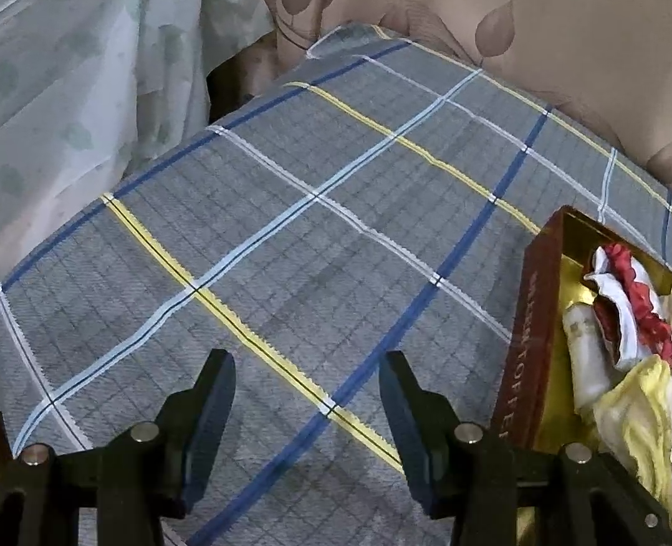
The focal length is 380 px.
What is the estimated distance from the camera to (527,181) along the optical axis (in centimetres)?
32.2

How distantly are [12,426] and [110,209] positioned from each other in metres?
0.163

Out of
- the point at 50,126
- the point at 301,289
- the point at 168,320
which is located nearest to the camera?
the point at 168,320

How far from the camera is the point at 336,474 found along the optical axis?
0.172 m

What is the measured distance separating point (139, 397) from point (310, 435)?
0.092 meters

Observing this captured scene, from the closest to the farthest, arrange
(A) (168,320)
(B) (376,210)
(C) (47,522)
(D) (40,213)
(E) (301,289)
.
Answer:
(C) (47,522) → (A) (168,320) → (E) (301,289) → (B) (376,210) → (D) (40,213)

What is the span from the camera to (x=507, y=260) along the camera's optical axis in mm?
267

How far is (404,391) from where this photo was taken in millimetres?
97

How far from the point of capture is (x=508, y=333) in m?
0.234

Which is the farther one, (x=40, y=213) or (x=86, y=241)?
(x=40, y=213)

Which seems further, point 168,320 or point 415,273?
point 415,273

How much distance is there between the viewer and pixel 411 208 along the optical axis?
10.98 inches

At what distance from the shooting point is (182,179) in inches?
10.19

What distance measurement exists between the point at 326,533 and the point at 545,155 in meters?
0.392

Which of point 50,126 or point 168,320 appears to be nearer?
point 168,320

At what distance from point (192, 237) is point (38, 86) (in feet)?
1.620

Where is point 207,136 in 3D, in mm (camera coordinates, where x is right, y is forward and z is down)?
(-105, 288, -112)

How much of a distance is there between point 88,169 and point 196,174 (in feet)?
1.429

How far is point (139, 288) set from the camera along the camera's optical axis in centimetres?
20.8

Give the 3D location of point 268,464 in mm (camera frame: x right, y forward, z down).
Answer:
(-32, 170, 95)

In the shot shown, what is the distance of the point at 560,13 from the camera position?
0.324 metres

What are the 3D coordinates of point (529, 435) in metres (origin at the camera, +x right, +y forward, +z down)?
(0.094, 0.155, 0.078)

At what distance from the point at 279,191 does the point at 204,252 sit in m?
0.073
